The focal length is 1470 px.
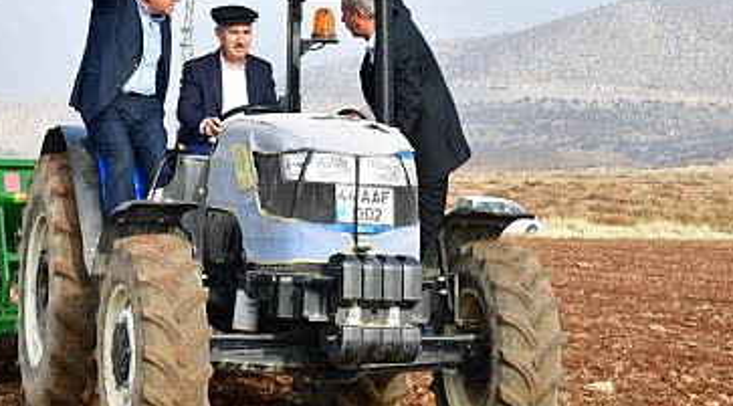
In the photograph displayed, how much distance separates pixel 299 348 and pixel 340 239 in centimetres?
55

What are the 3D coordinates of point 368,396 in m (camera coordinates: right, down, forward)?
(0.01, 1.14, 8.73)

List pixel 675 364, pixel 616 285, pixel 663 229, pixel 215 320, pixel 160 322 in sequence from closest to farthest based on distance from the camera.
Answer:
pixel 160 322 < pixel 215 320 < pixel 675 364 < pixel 616 285 < pixel 663 229

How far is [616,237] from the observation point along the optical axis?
43710mm

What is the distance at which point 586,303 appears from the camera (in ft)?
63.4

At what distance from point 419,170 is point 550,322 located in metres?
1.25

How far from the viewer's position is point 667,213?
62.0m

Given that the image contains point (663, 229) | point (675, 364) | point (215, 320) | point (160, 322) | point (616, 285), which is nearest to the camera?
point (160, 322)

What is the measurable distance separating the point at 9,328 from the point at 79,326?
2098mm

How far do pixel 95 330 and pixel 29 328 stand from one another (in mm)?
1223

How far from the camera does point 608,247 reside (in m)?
36.0

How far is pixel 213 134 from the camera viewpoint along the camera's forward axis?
7.68m

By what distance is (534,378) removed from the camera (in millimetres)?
7181

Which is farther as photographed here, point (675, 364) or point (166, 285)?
point (675, 364)

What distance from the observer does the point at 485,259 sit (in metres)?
7.44

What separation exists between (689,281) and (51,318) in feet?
57.5

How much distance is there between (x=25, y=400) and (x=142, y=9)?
2.38 meters

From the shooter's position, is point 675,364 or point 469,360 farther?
point 675,364

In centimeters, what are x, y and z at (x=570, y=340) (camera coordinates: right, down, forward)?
(195, 132, 1434)

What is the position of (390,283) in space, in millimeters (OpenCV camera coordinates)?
(109, 366, 6723)

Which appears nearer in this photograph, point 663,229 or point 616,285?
point 616,285

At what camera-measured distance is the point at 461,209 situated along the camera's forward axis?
303 inches

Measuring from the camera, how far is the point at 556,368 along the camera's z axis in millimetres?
7234
